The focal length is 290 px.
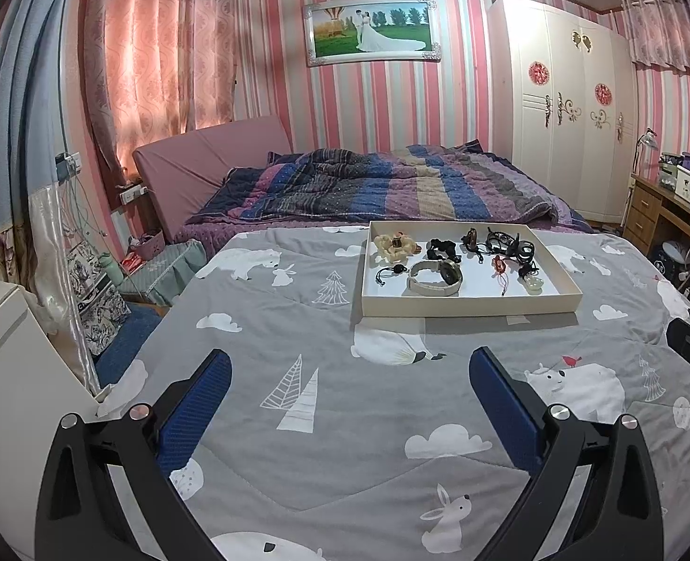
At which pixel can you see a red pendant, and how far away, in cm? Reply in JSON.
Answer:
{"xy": [499, 265], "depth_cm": 45.1}

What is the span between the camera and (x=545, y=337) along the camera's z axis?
31.2 centimetres

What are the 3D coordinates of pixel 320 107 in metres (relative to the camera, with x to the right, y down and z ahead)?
(-0.263, -1.810, 2.671)

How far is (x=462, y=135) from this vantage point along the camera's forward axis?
2.59m

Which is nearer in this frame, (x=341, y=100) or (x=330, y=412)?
(x=330, y=412)

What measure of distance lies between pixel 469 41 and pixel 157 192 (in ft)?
9.98

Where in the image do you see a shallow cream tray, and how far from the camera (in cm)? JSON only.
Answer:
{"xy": [466, 304], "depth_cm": 35.1}

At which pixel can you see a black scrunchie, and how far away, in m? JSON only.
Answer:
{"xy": [442, 249], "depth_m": 0.497}

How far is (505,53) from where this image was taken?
1.66m

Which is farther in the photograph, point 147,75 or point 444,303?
point 147,75

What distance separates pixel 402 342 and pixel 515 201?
1.27 metres

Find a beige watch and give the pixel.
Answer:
(435, 279)

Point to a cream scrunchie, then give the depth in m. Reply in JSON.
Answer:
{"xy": [393, 246], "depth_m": 0.509}

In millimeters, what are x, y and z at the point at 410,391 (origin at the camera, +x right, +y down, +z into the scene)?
(68, 116, 282)

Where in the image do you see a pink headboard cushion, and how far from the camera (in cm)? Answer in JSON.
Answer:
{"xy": [207, 158], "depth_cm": 166.9}

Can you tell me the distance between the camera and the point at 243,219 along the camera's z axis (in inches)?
56.05

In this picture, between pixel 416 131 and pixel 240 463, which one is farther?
pixel 416 131

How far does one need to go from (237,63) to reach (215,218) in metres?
1.67

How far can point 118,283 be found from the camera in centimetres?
108.0

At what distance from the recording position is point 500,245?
507 millimetres

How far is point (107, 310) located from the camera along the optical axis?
0.73 meters

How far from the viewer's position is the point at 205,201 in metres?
1.64

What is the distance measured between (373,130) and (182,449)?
313.1 centimetres
